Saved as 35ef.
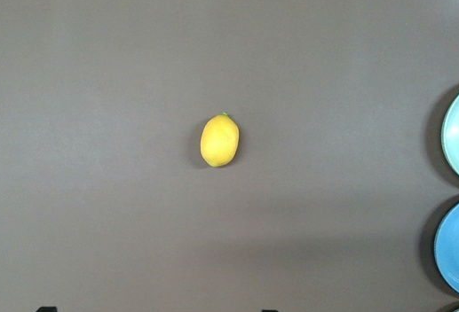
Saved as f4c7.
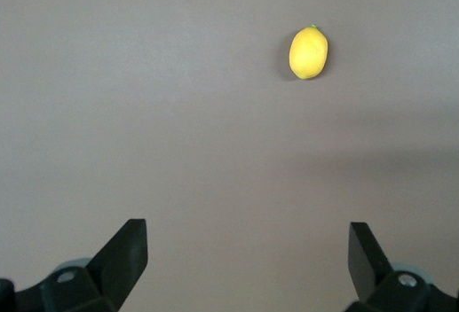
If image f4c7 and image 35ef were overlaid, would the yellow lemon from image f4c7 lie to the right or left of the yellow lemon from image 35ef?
Right.
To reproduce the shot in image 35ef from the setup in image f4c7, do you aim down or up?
Up.
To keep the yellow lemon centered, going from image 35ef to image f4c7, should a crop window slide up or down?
Up.
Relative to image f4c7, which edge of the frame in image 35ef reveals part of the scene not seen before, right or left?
Right.
